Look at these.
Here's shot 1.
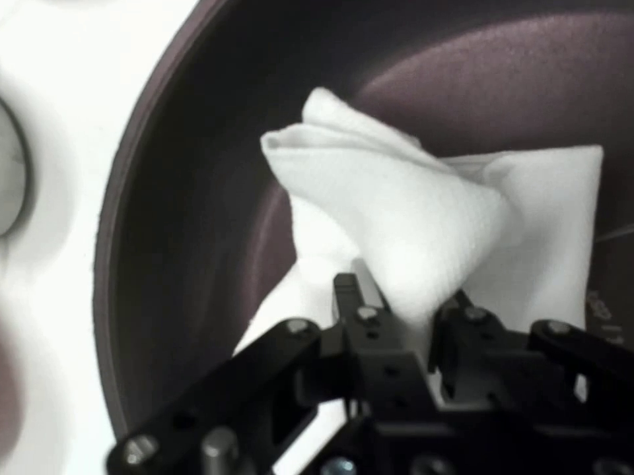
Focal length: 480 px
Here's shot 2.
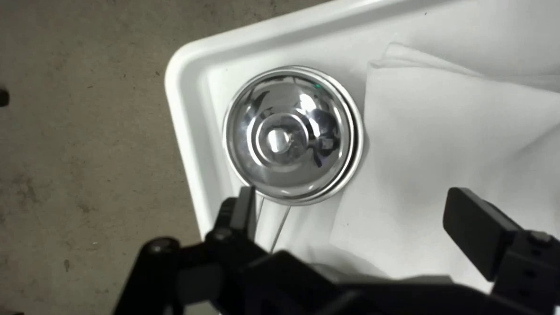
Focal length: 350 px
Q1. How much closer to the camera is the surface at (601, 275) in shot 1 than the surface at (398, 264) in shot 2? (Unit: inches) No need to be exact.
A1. 4 inches

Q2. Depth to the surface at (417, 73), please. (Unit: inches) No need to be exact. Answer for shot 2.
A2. 8 inches

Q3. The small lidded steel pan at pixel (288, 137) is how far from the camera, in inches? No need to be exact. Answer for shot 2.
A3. 9 inches

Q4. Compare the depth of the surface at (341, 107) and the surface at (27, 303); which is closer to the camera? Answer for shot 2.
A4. the surface at (341, 107)

